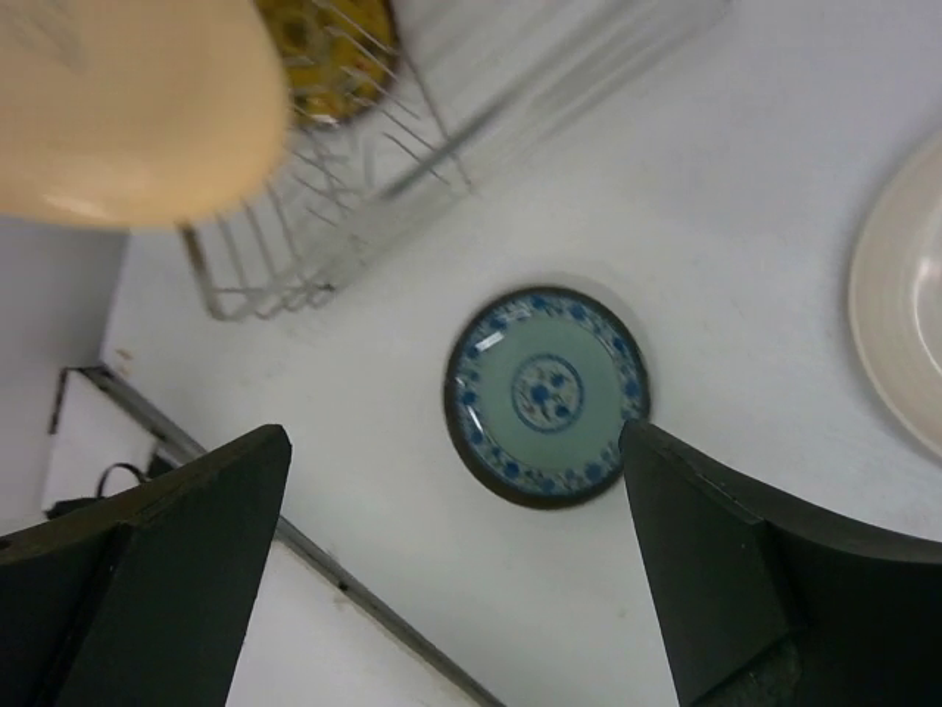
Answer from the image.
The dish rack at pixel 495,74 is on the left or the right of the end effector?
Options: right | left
right
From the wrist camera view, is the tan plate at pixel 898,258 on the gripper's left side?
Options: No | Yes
No
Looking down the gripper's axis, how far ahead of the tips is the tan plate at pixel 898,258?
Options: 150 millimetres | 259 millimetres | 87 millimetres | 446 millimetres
150 millimetres
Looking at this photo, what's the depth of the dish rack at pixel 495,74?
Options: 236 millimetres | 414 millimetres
414 millimetres
